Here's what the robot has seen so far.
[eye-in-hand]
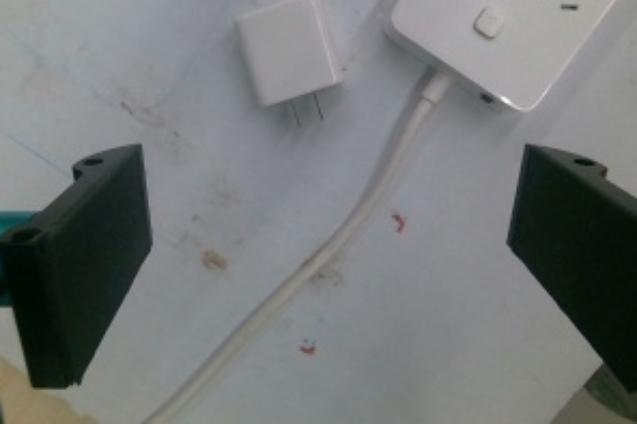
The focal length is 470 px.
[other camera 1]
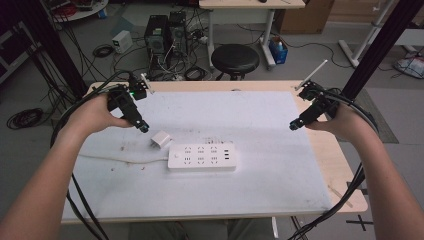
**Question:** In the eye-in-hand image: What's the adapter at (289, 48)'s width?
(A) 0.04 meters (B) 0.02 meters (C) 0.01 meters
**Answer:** (A) 0.04 meters

